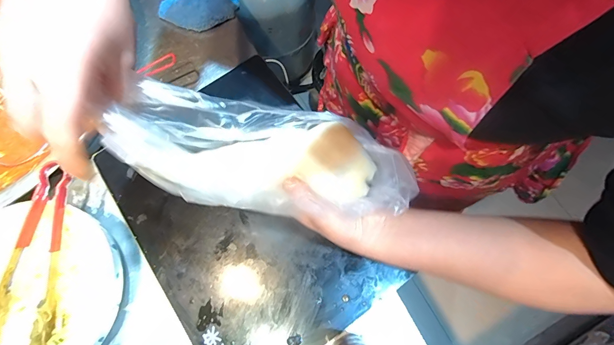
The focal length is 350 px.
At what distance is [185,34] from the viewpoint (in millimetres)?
595

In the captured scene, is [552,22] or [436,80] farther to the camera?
[436,80]

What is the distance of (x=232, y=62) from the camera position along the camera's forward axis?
22.63 inches

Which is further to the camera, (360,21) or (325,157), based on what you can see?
(325,157)

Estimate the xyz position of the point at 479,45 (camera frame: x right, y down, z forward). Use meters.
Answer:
(0.099, -0.073, 0.200)

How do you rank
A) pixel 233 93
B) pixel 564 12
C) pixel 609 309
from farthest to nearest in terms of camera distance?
1. pixel 233 93
2. pixel 609 309
3. pixel 564 12

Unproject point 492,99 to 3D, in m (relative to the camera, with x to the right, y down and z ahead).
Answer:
(0.111, -0.044, 0.212)

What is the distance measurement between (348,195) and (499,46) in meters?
0.169

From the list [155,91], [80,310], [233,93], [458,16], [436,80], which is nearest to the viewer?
[458,16]

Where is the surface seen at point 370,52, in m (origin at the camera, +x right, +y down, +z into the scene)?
(0.050, -0.095, 0.276)

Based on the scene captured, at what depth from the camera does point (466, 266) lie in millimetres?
329

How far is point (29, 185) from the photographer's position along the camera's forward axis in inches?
18.69

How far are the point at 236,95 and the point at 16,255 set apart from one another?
34.8 cm

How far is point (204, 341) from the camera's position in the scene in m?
0.445

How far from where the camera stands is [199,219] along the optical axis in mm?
483

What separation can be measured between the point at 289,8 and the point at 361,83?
0.731 m

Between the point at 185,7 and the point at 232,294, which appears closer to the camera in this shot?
the point at 232,294

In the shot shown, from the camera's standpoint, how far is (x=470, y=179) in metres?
0.461

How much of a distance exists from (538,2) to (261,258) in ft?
1.303

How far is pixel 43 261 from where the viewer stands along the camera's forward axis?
0.457 meters

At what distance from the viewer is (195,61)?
58.2cm

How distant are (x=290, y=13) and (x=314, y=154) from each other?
837 mm

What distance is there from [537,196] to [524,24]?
1.321 feet
